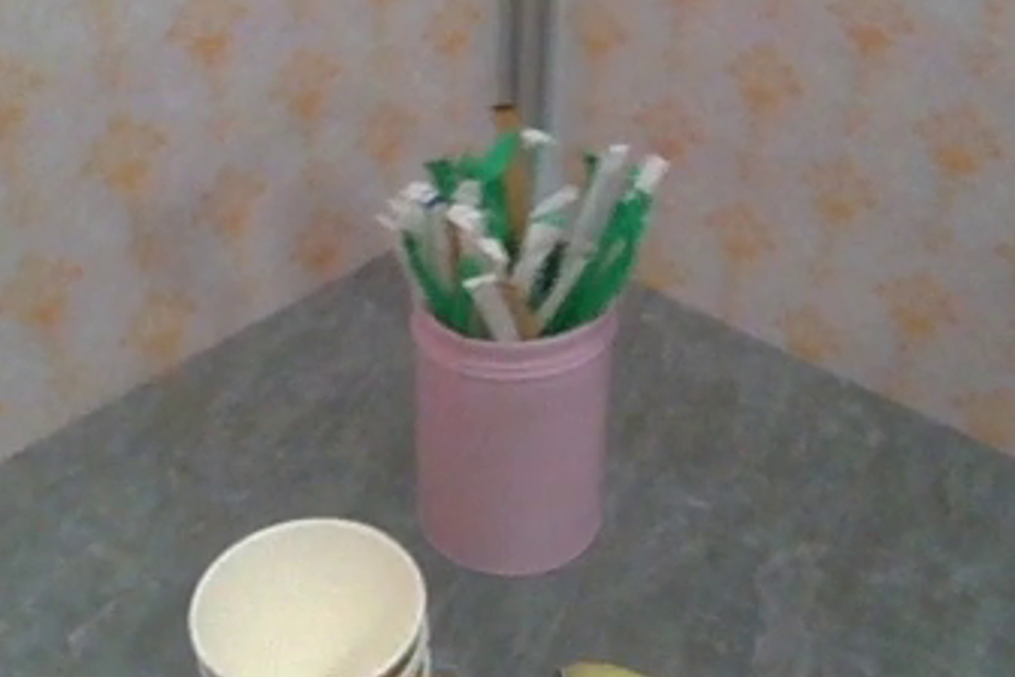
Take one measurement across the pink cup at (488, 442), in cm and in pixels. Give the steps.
Physical size ≈ 9.9 cm
Edges: (418, 442), (605, 442)
Size in the image = 605 − 418 = 187 px
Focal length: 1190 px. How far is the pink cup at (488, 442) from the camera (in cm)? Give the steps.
Distance from the camera = focal length × physical size ÷ size in the image = 1190 × 9.9 ÷ 187 = 63.0 cm
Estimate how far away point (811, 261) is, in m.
0.86
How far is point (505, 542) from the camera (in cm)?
63.7
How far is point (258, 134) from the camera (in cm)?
78.8
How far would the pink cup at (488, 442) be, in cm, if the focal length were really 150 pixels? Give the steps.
Distance from the camera = focal length × physical size ÷ size in the image = 150 × 9.9 ÷ 187 = 7.9 cm
